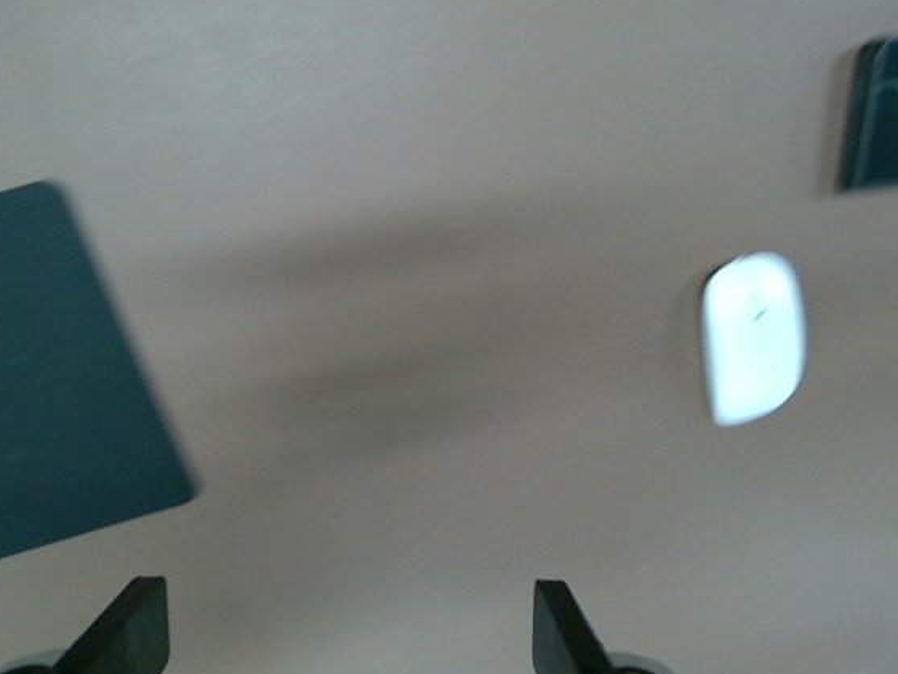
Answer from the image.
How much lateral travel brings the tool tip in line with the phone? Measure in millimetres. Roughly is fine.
290 millimetres to the right

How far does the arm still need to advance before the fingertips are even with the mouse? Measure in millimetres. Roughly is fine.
240 millimetres

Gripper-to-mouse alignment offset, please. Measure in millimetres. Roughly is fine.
245 millimetres to the right; 56 millimetres up

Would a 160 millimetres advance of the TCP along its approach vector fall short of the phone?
yep

